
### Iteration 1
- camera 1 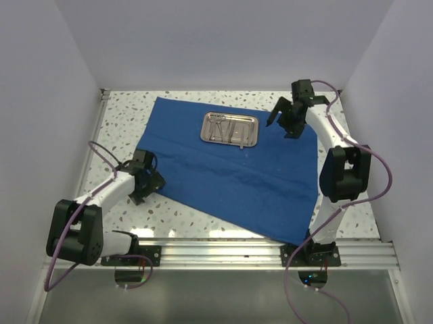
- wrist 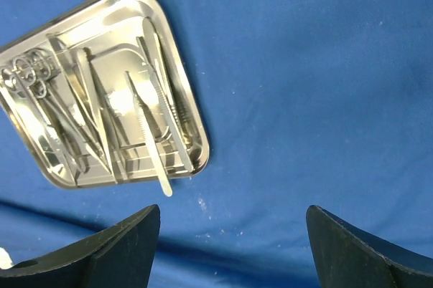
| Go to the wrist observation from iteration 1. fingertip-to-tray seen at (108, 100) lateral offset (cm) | left by 12 |

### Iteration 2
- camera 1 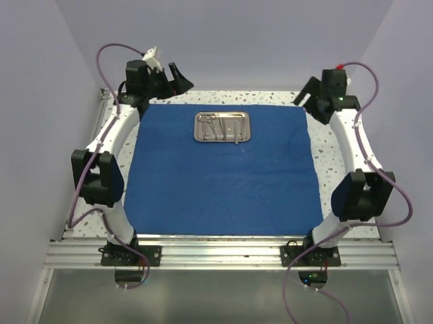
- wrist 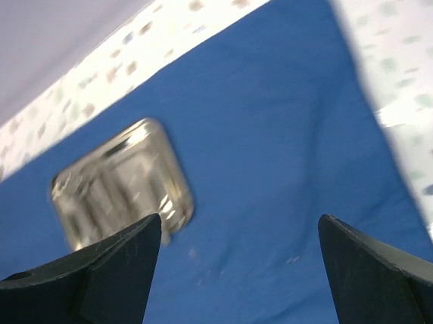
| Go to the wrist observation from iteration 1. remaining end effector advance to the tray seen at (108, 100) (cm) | 15 |
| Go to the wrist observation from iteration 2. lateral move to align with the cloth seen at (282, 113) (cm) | right by 5 |
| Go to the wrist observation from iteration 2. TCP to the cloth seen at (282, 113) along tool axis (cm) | 21 |
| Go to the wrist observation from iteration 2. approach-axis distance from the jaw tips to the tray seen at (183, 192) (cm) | 17 |
